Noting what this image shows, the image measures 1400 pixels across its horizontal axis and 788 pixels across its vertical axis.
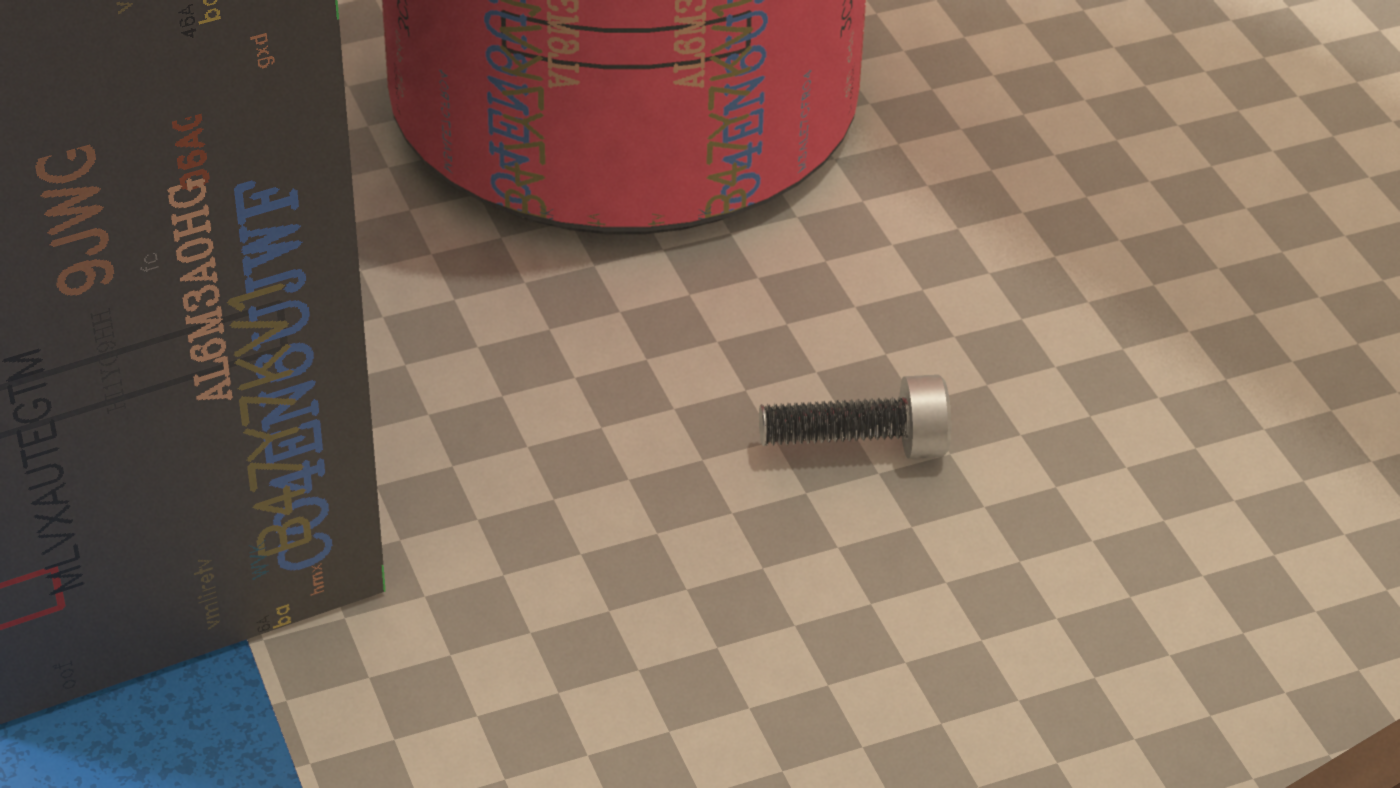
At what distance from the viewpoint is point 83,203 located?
31.2 centimetres

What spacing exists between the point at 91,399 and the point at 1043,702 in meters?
0.12

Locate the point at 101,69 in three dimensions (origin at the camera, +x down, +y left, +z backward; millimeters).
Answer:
(-34, 63, -302)

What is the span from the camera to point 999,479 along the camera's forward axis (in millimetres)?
394

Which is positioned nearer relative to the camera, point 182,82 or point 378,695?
point 182,82

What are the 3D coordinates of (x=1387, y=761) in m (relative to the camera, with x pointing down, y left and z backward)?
(0.041, -0.077, -0.319)

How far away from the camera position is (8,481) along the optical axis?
1.091 ft

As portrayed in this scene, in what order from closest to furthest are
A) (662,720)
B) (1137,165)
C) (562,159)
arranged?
(662,720), (562,159), (1137,165)

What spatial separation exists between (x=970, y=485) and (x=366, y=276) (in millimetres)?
96

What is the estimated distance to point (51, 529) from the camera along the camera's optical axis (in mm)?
340

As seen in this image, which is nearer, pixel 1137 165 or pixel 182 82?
pixel 182 82

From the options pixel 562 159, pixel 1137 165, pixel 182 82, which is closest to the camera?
pixel 182 82

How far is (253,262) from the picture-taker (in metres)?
0.33

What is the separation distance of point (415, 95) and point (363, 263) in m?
0.03

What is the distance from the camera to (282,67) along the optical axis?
1.025 feet

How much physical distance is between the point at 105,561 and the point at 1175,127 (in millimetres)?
191

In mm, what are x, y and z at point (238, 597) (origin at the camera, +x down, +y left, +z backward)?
(26, 59, -363)

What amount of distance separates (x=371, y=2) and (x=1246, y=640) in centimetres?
18.6

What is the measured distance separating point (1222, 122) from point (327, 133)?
18.2 cm

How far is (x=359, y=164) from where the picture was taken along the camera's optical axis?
1.446 ft

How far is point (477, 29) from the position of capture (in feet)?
1.33

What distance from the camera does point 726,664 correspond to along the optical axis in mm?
368

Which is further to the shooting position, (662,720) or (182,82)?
(662,720)
